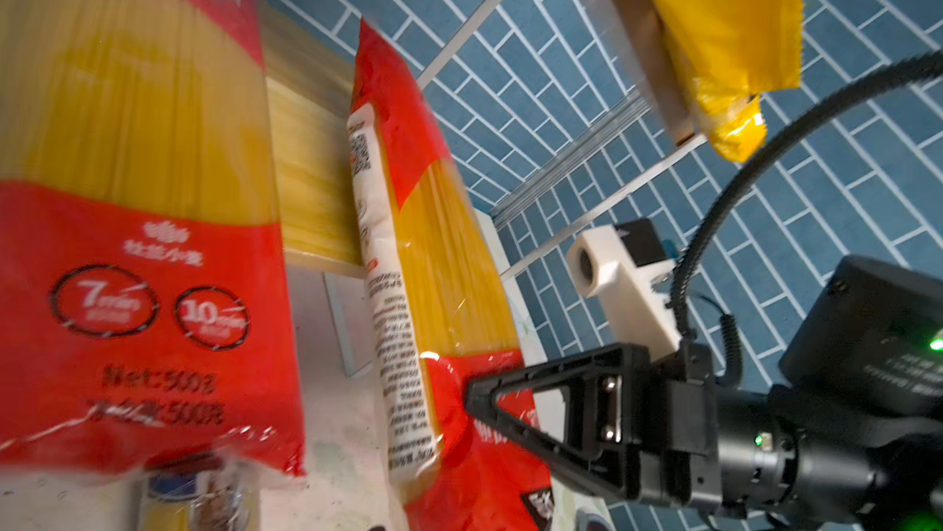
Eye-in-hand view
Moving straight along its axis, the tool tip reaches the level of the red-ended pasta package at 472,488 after 1.8 in.
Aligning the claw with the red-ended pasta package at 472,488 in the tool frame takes 0.2 in to the left and 1.7 in down.
